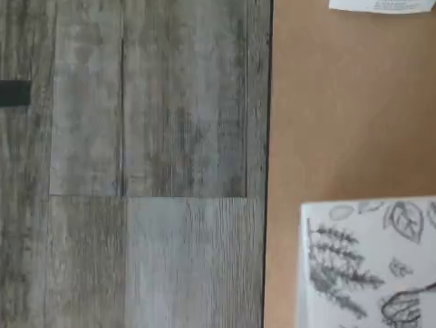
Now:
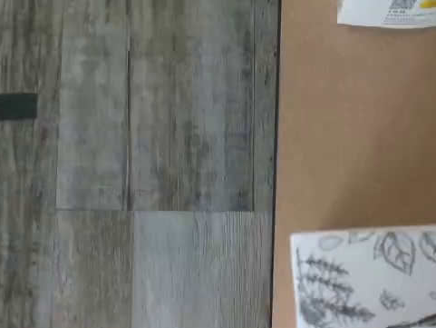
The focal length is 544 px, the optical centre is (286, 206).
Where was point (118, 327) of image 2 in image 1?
[111, 312]
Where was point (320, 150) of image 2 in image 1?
[312, 133]
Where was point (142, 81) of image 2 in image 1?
[136, 68]
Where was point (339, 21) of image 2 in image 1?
[331, 6]
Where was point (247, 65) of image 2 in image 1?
[239, 53]
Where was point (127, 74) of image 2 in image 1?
[120, 61]
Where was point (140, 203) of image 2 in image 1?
[134, 189]
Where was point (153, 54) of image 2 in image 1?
[146, 41]
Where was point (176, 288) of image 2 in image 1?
[169, 273]
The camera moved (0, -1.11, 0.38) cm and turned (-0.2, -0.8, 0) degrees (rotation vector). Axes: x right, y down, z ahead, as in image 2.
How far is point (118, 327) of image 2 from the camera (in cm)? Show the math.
Match in image 1: (111, 312)
Lens distortion: small
Without the rotation = (111, 312) rotated by (0.2, 0.8, 0) degrees = (119, 310)
Disparity in y = 310 - 327 = -17 px
Pixels from centre = 310 - 206 = 104 px
Depth = (focal length * move down - pixels from centre * move ahead) / disparity = (544 * (-1.11) - 104 * 0.38) / (-17) = (-603.84 - 39.52) / (-17) = -643.36 / (-17) = 37.8 cm
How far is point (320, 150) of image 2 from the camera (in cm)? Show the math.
Match in image 1: (312, 133)
Lens distortion: small
Without the rotation = (312, 133) rotated by (0.2, 0.8, 0) degrees = (320, 131)
Disparity in y = 131 - 150 = -19 px
Pixels from centre = 131 - 206 = -75 px
Depth = (focal length * move down - pixels from centre * move ahead) / disparity = (544 * (-1.11) - (-75) * 0.38) / (-19) = (-603.84 - (-28.5)) / (-19) = -575.34 / (-19) = 30.3 cm
